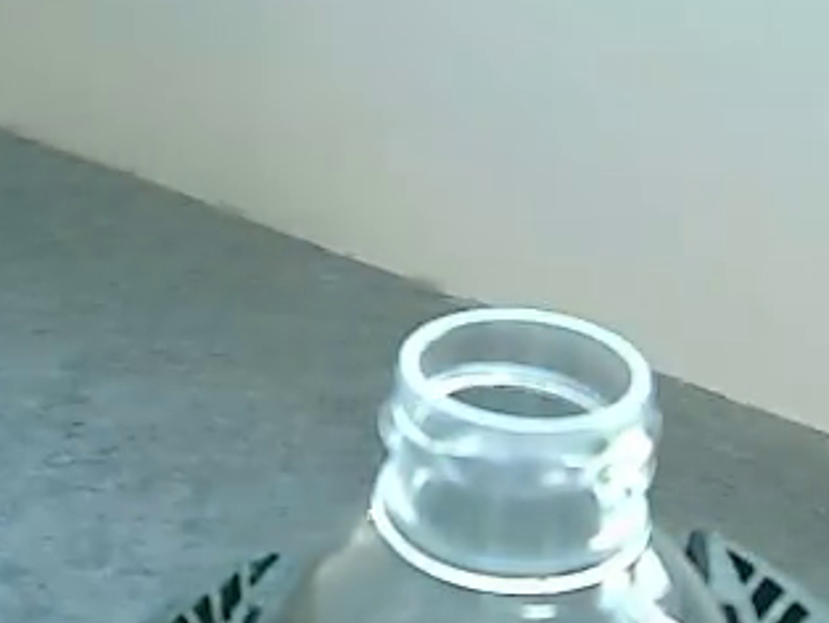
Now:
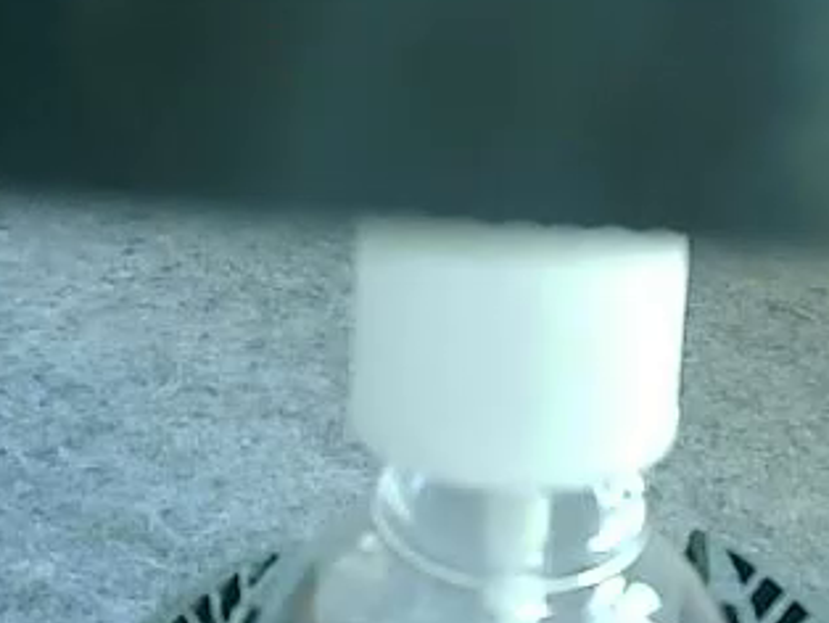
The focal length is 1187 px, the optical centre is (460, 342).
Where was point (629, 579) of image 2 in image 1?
on the gripper
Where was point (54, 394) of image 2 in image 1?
out of view
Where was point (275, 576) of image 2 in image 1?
on the gripper
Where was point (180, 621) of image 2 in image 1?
on the gripper
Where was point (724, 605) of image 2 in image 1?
on the gripper
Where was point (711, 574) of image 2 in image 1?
on the gripper
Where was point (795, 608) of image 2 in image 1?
on the gripper
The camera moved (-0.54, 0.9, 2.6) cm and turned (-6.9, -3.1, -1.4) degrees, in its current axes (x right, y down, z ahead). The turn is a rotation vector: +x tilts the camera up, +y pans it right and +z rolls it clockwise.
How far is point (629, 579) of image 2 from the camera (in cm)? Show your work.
In image 1: it moves with the camera, so can't triangulate
Depth: about 9.5 cm
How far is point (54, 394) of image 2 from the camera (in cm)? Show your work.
In image 1: out of view, so can't triangulate
Depth: about 34.0 cm
